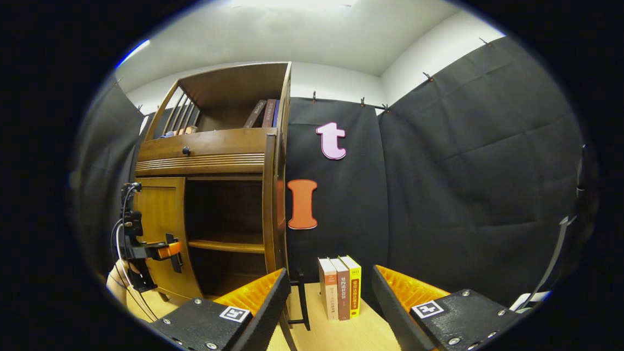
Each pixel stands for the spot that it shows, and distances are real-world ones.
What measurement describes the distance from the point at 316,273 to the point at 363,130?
942 millimetres

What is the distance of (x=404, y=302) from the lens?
0.071 metres

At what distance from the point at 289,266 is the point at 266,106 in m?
0.789

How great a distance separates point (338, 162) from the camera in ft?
2.906

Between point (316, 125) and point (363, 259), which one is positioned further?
point (316, 125)

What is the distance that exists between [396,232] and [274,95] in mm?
1023

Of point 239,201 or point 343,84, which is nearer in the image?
point 239,201

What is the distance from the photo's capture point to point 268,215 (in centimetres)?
32.8

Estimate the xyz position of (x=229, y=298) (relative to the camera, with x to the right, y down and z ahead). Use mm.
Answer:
(-58, 90, 79)

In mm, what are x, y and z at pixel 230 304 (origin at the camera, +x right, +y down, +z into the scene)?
(-55, 91, 74)

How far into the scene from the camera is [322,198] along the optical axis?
31.74 inches

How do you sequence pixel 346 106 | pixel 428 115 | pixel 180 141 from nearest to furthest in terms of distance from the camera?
pixel 180 141, pixel 428 115, pixel 346 106

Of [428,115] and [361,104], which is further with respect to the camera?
[361,104]

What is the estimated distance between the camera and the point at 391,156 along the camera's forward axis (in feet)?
3.108

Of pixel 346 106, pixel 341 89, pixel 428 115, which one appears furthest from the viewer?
pixel 341 89

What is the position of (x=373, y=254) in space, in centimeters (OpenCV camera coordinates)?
(30.6, 45.2, 77.0)

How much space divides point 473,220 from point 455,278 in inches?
11.18

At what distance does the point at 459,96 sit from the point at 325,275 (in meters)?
0.998

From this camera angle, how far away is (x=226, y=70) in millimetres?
602

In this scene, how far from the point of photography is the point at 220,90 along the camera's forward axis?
2.333 feet

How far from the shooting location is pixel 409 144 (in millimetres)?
866

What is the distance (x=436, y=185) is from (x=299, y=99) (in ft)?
3.151

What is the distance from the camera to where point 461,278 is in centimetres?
37.7
